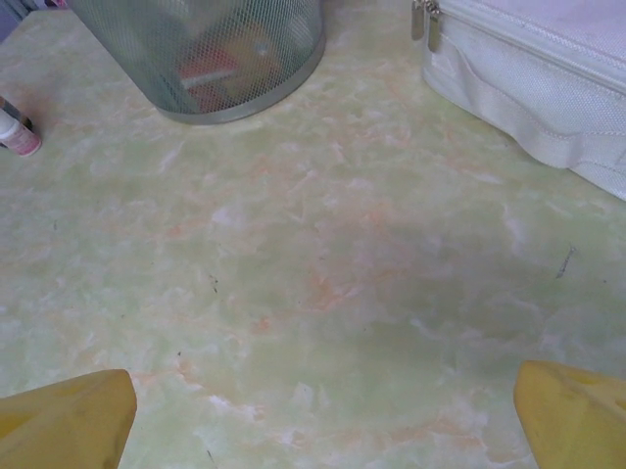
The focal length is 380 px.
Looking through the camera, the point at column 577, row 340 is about 22.9 cm away.
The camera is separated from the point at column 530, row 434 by 8.7 cm.
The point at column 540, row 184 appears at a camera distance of 28.3 cm.
